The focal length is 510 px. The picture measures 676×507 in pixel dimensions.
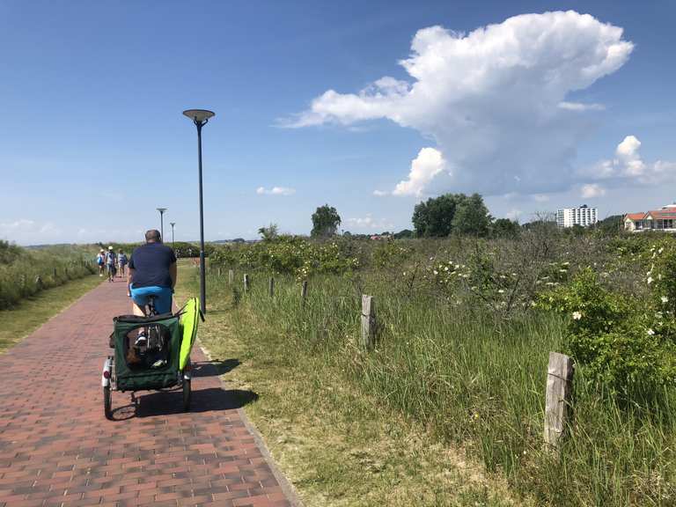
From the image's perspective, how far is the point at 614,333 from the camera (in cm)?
388

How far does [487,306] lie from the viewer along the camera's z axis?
273 inches

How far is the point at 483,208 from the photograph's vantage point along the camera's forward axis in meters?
74.9

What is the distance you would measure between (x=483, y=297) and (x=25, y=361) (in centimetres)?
720

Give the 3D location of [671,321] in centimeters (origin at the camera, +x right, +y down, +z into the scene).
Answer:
(272, 56, 414)

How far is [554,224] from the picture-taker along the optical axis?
9.31 meters

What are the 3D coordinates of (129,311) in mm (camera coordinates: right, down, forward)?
(-5944, 1646, 14477)

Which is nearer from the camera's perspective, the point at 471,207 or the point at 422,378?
the point at 422,378

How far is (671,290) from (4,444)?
6.21 metres

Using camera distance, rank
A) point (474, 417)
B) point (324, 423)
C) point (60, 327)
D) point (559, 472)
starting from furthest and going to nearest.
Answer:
1. point (60, 327)
2. point (324, 423)
3. point (474, 417)
4. point (559, 472)

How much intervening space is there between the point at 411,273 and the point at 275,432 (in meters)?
5.24

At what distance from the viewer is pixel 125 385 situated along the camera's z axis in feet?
17.4

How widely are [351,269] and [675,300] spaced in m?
11.7

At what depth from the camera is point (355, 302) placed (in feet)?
28.1

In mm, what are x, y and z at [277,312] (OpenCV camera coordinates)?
(-1215, 1180, 10219)

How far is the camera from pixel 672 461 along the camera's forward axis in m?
3.13

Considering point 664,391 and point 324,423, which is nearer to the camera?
point 664,391

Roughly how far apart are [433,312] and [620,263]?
411cm

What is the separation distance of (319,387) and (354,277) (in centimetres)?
553

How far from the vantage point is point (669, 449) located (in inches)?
127

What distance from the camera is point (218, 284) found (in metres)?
19.0

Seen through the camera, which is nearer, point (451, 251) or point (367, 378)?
point (367, 378)

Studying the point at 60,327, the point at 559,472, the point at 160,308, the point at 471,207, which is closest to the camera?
the point at 559,472
